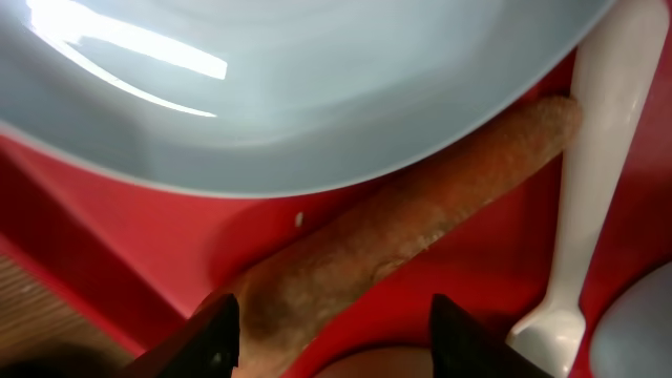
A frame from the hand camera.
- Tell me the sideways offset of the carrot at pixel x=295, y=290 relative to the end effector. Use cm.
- left by 1.2 cm
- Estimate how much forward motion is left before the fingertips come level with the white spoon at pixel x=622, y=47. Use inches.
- roughly 1.4 in
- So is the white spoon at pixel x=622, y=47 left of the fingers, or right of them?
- right
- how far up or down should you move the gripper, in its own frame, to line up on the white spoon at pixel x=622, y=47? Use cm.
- up by 6.6 cm
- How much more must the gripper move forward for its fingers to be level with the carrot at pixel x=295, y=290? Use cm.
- roughly 1.1 cm
